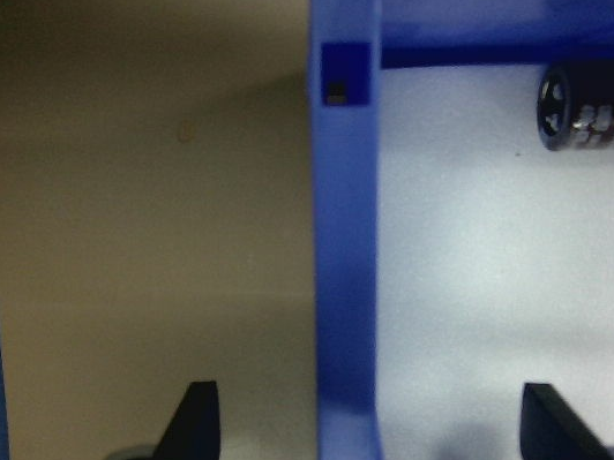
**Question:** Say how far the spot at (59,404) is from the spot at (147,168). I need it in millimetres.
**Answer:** 123mm

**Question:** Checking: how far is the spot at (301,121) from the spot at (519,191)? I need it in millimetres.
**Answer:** 98mm

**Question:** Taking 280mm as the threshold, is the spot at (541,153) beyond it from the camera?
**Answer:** no

